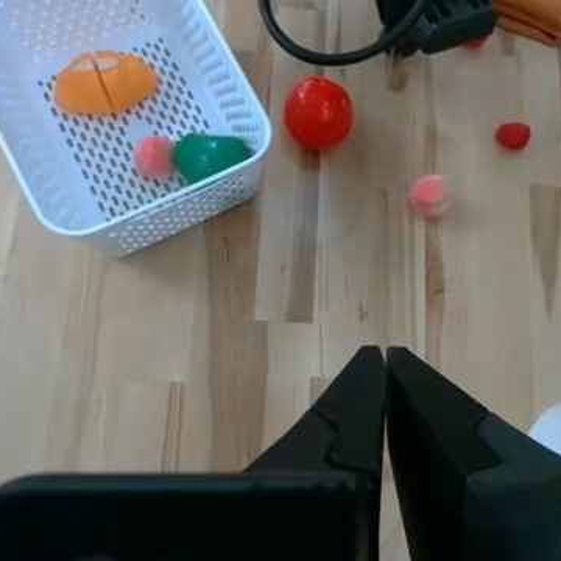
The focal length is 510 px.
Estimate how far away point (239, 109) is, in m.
0.361
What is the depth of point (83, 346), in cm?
35.5
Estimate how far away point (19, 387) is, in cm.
34.3
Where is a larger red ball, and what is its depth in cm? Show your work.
Pixel: (315, 112)
Endpoints: (318, 75), (318, 150)
Apparent span = 150 - 75 = 75 px
True span ≈ 5.6 cm
Distance from the camera = focal length * true span / apparent span = 510 * 5.6 / 75 = 38.1 cm
